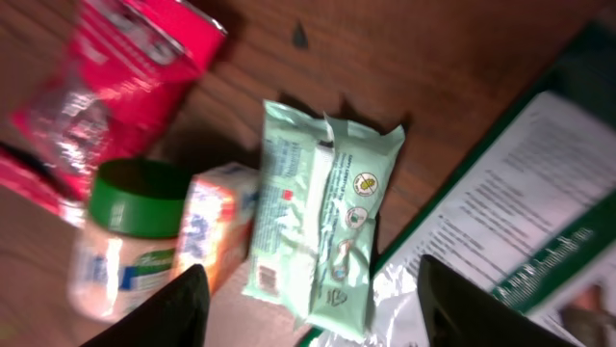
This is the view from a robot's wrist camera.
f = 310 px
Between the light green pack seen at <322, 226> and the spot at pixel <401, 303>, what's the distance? 6.6 centimeters
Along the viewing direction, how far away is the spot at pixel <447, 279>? 7.8 centimeters
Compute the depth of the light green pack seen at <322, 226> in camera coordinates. 17.9 centimeters
